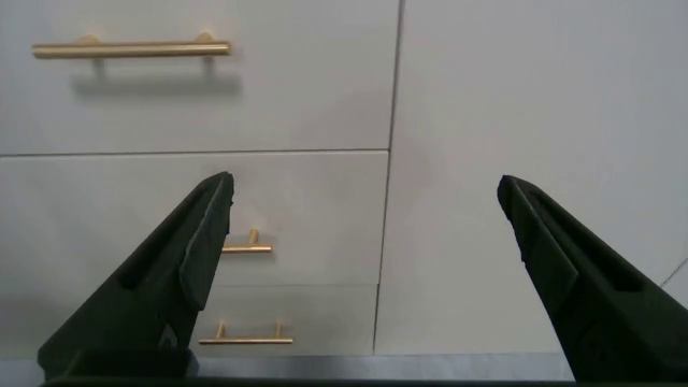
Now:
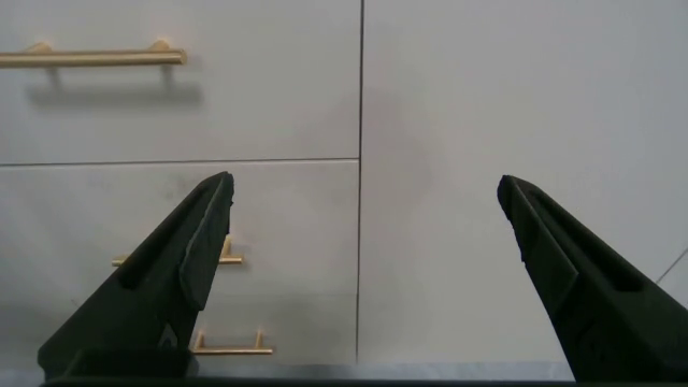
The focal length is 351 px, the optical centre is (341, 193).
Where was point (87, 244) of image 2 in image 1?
[117, 234]
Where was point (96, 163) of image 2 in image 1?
[132, 154]
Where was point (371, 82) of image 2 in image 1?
[405, 74]
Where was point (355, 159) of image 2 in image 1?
[385, 150]
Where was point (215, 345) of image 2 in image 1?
[236, 335]
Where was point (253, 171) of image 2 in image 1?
[283, 162]
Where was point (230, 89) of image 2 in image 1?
[269, 81]
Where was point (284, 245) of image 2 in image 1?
[309, 235]
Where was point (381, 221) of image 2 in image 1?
[405, 212]
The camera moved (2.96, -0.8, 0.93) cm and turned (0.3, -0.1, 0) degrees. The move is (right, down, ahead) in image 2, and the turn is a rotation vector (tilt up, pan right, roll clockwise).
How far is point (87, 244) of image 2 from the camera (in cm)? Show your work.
Match in image 1: (117, 234)
Lens distortion: small
Corrected for the turn = (117, 234) rotated by (-0.3, 0.1, 0) degrees = (118, 236)
Parallax in x = 118 - 87 = 31 px
Pixels from centre = 118 - 341 = -223 px
Depth = (focal length * move right - pixels from centre * move ahead) / parallax = (351 * 2.96 - (-223) * 0.93) / 31 = (1038.96 - (-207.39)) / 31 = 1246.35 / 31 = 40.2 cm
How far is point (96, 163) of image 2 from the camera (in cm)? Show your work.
Match in image 1: (132, 154)
Lens distortion: small
Corrected for the turn = (132, 154) rotated by (-0.3, 0.1, 0) degrees = (133, 156)
Parallax in x = 133 - 96 = 37 px
Pixels from centre = 133 - 341 = -208 px
Depth = (focal length * move right - pixels from centre * move ahead) / parallax = (351 * 2.96 - (-208) * 0.93) / 37 = (1038.96 - (-193.44)) / 37 = 1232.4 / 37 = 33.3 cm
